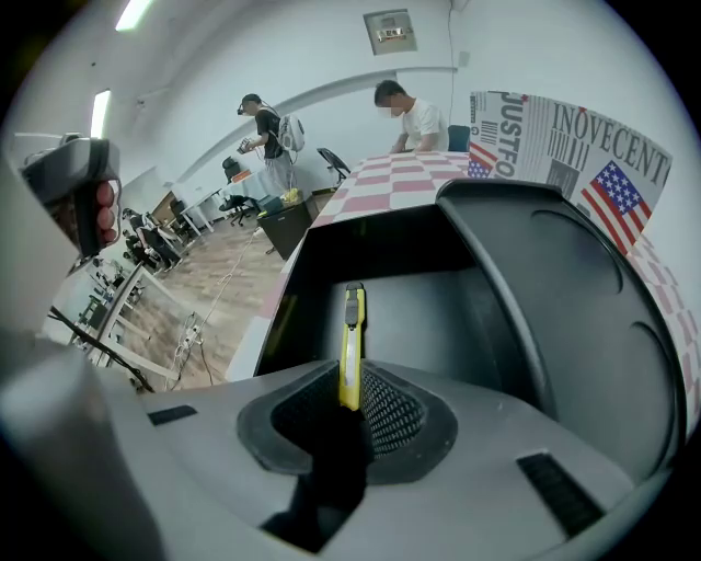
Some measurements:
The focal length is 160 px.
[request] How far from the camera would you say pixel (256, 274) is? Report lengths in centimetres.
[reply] about 154.7 cm
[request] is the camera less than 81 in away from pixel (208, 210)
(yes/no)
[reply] no
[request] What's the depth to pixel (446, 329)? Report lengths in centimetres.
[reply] about 12.4 cm
